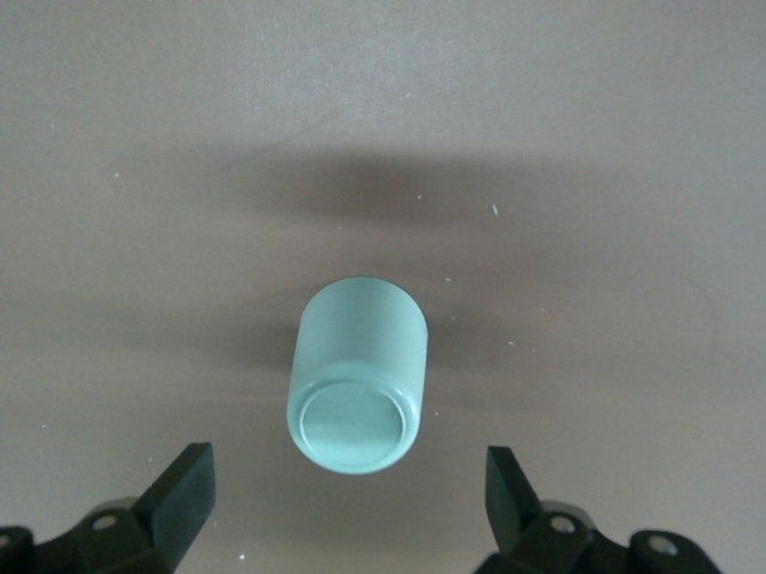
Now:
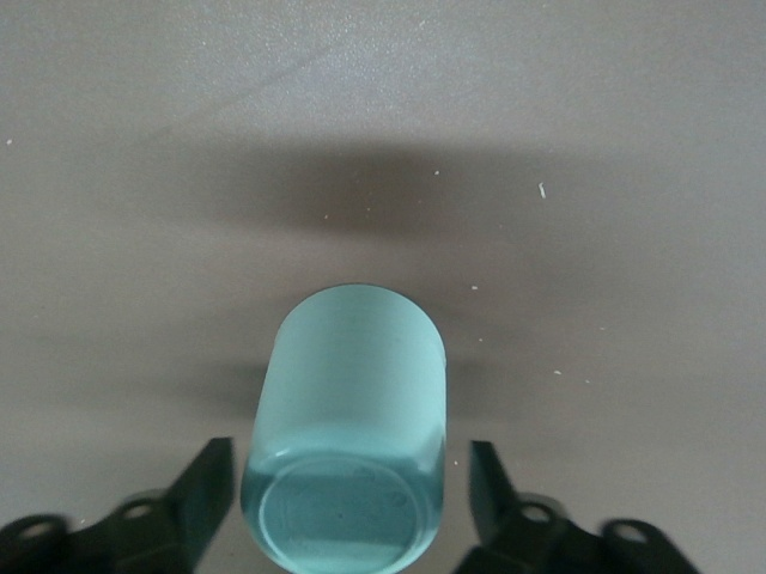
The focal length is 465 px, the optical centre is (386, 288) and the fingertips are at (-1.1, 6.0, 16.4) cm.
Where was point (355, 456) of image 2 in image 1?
[362, 383]
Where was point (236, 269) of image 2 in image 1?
[273, 265]
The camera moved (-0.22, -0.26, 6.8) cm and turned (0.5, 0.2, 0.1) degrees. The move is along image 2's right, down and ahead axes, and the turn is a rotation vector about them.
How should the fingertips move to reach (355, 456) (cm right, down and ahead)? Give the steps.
Match in image 1: (362, 383)
Lens distortion: small
Corrected for the turn = (362, 383) rotated by (-0.5, -0.2, -0.1) degrees = (360, 387)
Shift in y = 387 - 456 = -69 px
Pixels from centre = 387 - 288 = 99 px
Depth = (focal length * move down - pixels from centre * move ahead) / shift = (465 * (-0.26) - 99 * 6.8) / (-69) = (-120.9 - 673.2) / (-69) = -794.1 / (-69) = 11.5 cm
Right of the camera = (x - centre x) * depth / focal length = (355 - 386) * 11.5 / 465 = -0.8 cm
Down from the camera = (y - centre y) * depth / focal length = (456 - 288) * 11.5 / 465 = 4.2 cm
From the fingertips = (right, down, depth) - fingertips = (-0.8, 4.2, 11.5) - (-1.1, 6.0, 16.4) = (0.3, -1.8, -4.9) cm
Between the fingers? no
